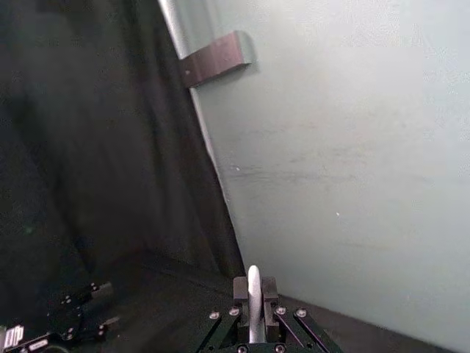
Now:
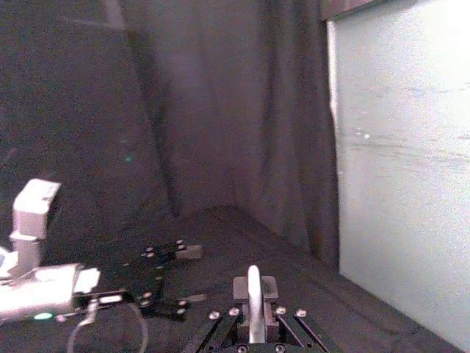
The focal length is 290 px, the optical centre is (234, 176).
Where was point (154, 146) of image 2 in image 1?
[58, 211]
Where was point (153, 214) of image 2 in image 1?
[67, 274]
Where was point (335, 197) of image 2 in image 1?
[229, 220]
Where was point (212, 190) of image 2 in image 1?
[122, 238]
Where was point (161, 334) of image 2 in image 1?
out of view
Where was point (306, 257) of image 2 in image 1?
[205, 272]
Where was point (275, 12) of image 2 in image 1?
[147, 86]
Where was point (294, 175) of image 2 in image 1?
[191, 210]
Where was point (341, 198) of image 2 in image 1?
[233, 220]
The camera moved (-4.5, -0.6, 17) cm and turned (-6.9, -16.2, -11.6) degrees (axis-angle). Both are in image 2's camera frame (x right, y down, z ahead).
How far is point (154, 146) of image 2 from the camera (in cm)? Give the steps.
Match in image 1: (58, 211)
Lens distortion: small
With the camera's turn undone = (58, 211) rotated by (6.9, 16.2, 11.6) degrees = (156, 150)
Disparity in y = 150 − 146 = 4 px, too small to triangulate
Depth by eye ≈ 74.0 cm
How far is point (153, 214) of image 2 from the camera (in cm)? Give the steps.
Match in image 1: (67, 274)
Lens distortion: small
With the camera's turn undone = (67, 274) rotated by (6.9, 16.2, 11.6) degrees = (155, 205)
Disparity in y = 205 − 214 = -9 px, too small to triangulate
Depth by eye ≈ 78.8 cm
